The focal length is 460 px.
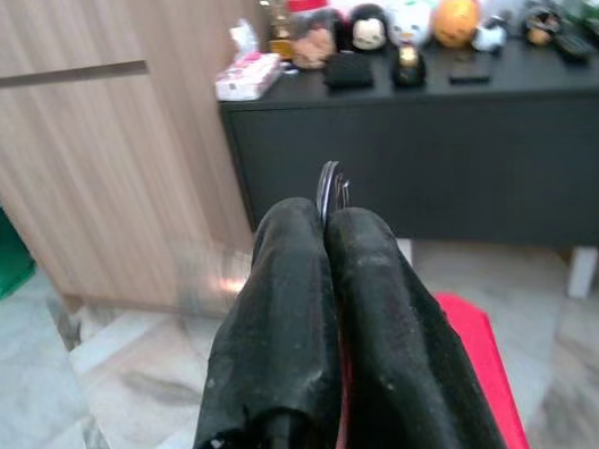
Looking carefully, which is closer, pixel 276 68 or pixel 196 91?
pixel 196 91

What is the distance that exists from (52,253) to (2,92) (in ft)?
1.505

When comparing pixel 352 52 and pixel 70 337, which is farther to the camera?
pixel 70 337

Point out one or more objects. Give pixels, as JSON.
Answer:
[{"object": "metal key ring", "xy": [330, 186]}]

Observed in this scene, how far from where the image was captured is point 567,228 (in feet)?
3.078

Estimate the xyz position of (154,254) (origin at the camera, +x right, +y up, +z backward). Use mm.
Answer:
(-346, -69, -1082)

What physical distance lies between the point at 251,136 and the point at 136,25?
337 mm

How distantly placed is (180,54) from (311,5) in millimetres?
344

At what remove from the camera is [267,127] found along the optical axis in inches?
38.54

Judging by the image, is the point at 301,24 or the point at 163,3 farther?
the point at 301,24

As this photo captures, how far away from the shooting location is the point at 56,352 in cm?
124.4

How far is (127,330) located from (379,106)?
0.907 metres

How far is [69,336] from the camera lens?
128.6 cm

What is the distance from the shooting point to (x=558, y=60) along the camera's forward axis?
2.916 feet

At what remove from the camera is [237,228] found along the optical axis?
110.4 cm

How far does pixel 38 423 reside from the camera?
1.070 metres

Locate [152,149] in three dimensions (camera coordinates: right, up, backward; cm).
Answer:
(-29.2, 15.1, -89.1)

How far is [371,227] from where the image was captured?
8.2 cm
